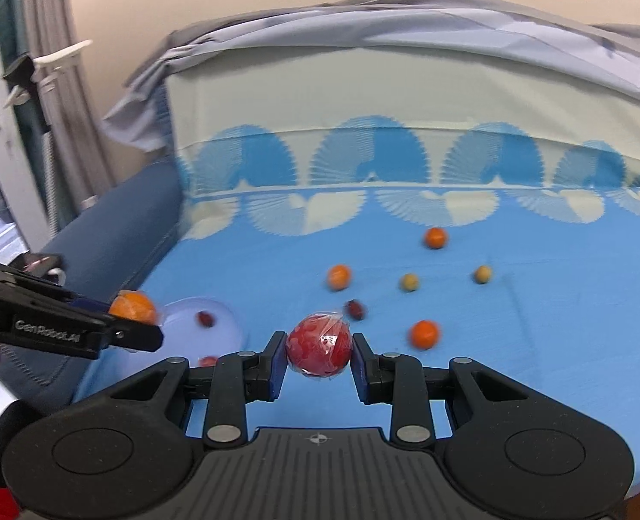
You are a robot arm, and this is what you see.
The surface at 530,88 from the surface at 563,119, distance? Tell me briefly. My estimate is 117 mm.
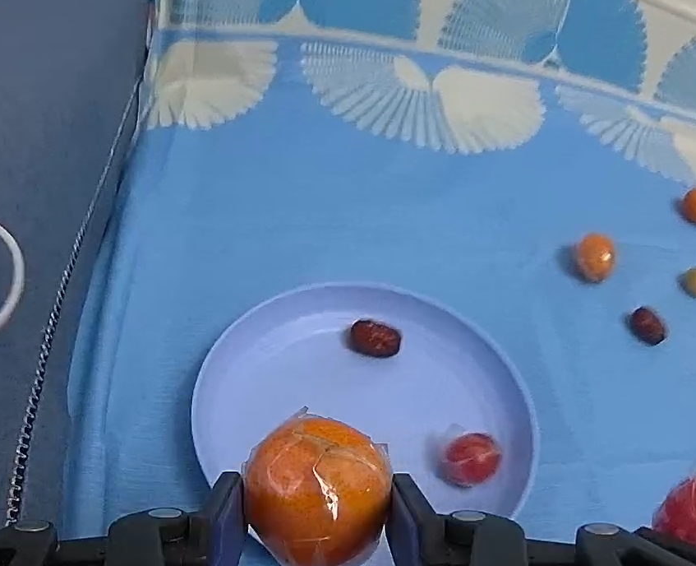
The surface at 229,195 from the surface at 622,81, distance? Tell me briefly. My estimate is 531 mm.
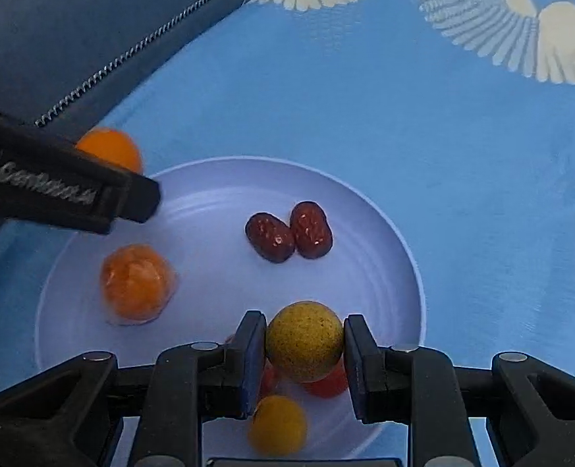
The surface at 421,201 from the surface at 465,298, distance? Tell me briefly. My estimate is 74 mm.
